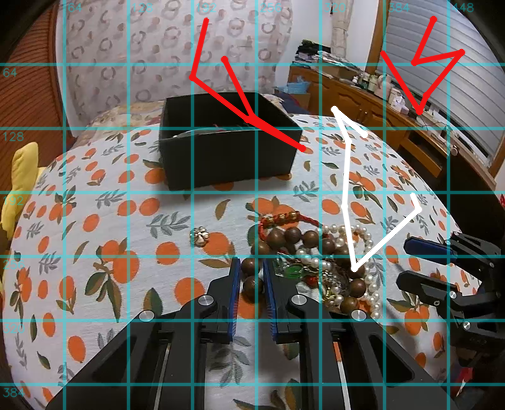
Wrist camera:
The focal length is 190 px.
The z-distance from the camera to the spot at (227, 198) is 7 inches.
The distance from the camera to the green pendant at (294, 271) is 5 inches.
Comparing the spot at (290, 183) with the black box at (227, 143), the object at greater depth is the spot at (290, 183).
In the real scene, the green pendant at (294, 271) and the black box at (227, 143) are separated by 4 inches, point to point.
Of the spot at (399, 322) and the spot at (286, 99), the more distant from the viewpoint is the spot at (286, 99).
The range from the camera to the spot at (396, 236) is 7 inches.
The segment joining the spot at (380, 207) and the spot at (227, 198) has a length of 7 inches.
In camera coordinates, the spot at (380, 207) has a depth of 8 inches.
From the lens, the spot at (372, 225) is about 7 inches away.
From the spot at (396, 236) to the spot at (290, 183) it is 5 inches.
